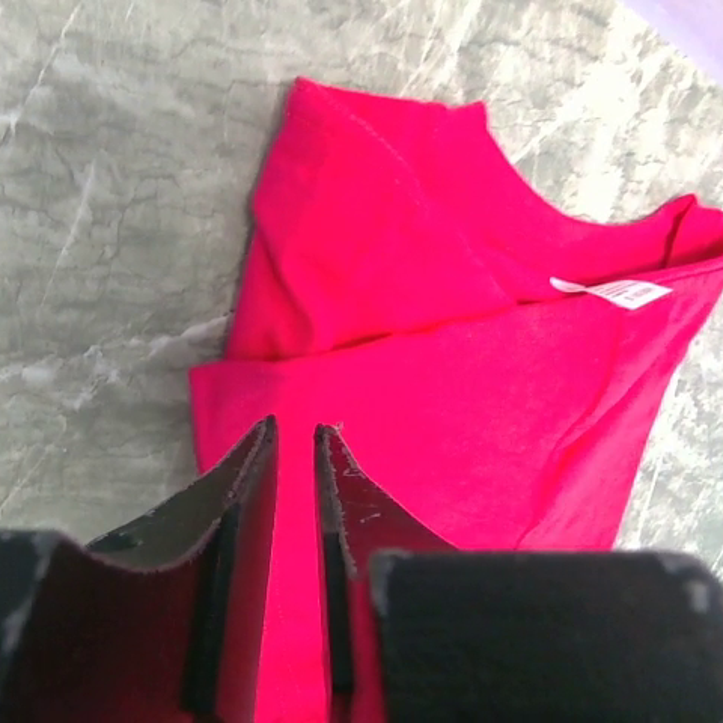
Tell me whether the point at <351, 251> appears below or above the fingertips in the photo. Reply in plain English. The point at <351, 251> appears above the fingertips in the photo.
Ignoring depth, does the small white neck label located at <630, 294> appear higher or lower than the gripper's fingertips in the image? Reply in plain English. The small white neck label located at <630, 294> is higher in the image.
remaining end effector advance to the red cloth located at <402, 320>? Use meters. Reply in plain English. Estimated 0.064 m.
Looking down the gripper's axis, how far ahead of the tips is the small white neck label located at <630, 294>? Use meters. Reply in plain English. Roughly 0.092 m ahead of the tips.
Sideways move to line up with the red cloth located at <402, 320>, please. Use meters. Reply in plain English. For the red cloth located at <402, 320>: 0.035 m right.
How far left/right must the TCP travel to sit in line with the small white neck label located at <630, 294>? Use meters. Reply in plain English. I'd say 0.130 m right.
